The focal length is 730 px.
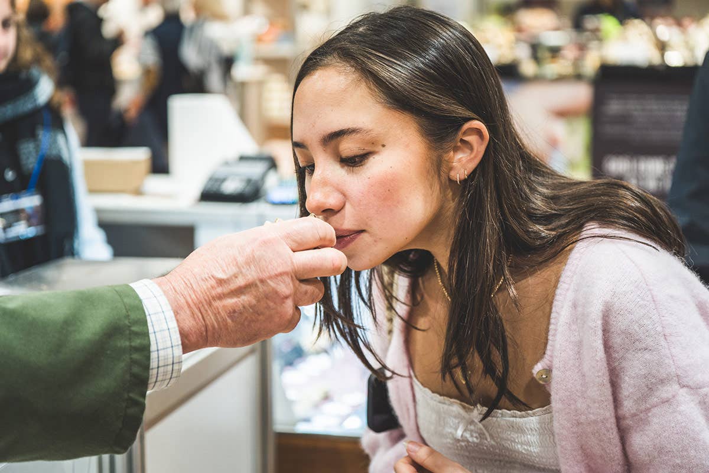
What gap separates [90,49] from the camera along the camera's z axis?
6098 millimetres

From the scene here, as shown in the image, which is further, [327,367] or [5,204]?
[327,367]

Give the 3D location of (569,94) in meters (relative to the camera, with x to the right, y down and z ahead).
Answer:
(1.22, -0.80, 4.14)

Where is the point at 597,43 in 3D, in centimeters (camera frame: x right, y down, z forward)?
(160, -127, 482)

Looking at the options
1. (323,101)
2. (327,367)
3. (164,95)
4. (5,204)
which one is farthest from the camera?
(164,95)

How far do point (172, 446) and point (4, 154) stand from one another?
4.37ft

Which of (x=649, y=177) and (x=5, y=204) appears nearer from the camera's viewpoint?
(x=5, y=204)

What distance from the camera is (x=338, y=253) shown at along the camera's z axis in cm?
108

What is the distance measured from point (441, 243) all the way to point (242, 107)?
641 centimetres

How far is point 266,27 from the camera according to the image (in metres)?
7.48

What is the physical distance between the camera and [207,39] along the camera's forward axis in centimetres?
661

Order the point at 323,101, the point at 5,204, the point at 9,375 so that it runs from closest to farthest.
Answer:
the point at 9,375, the point at 323,101, the point at 5,204

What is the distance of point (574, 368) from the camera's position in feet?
3.84

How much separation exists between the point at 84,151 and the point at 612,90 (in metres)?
2.69

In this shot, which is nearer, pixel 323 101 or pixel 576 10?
pixel 323 101

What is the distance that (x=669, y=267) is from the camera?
118 cm

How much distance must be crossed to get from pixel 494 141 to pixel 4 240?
5.61 ft

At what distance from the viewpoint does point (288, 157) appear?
454 cm

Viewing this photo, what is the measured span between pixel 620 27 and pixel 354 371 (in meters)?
3.36

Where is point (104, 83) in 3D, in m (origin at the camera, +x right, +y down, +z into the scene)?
(-2.17, -1.33, 6.36)

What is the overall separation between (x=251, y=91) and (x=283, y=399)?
18.0ft

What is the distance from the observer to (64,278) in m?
1.70

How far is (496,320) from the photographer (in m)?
1.29
